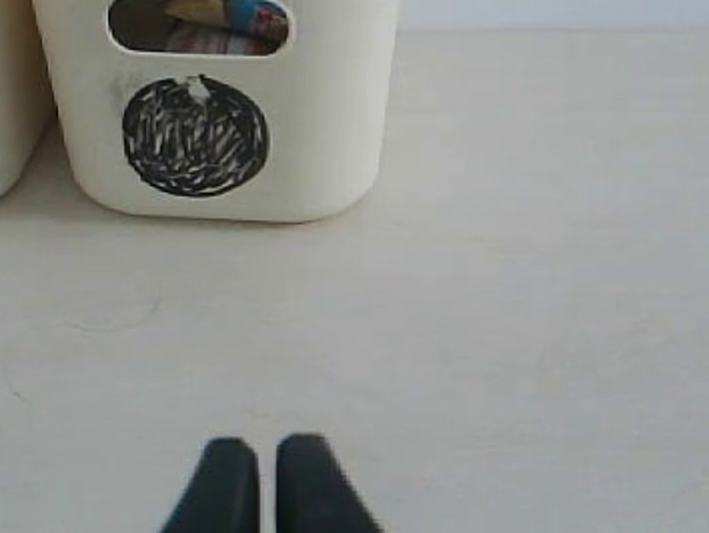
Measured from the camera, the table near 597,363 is 40.9 cm away.
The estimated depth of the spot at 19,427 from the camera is 36.4 cm.
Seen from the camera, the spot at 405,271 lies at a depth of 45.3 cm.
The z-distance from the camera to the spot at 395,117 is 57.3 cm.
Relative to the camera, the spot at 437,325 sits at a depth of 42.3 cm.
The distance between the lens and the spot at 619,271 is 45.9 cm.
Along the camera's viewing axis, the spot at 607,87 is 61.1 cm out.
